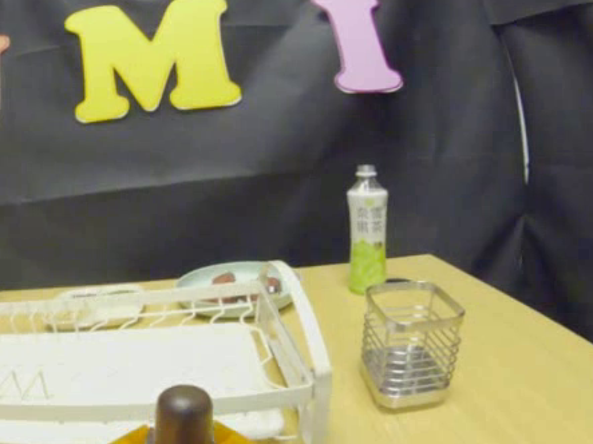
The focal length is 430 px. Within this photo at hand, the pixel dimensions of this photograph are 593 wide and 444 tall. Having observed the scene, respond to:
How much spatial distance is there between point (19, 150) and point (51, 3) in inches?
16.21

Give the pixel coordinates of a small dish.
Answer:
(232, 280)

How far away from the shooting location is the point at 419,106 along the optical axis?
97.3cm

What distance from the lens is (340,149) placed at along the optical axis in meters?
0.945

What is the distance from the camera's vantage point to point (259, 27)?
0.878 metres

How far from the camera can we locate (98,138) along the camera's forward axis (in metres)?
0.816

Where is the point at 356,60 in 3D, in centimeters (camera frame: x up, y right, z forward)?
(42.1, 15.8, 92.4)

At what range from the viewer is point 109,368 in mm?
412

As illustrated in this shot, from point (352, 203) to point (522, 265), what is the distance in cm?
69.2

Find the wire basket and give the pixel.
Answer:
[411,343]

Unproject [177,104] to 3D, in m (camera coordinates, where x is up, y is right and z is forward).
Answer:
(0.287, -0.237, 0.855)

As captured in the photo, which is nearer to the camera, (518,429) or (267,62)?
(518,429)

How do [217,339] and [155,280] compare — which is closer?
[217,339]

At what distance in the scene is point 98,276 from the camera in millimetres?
845

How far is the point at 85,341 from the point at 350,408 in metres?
0.329

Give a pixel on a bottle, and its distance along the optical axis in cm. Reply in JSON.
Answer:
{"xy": [367, 229], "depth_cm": 65.1}

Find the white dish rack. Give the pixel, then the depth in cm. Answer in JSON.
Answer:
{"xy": [91, 369], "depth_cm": 40.3}

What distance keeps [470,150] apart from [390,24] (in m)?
0.393

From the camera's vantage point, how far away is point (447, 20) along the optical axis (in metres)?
0.968

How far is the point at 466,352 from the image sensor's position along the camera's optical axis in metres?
0.459
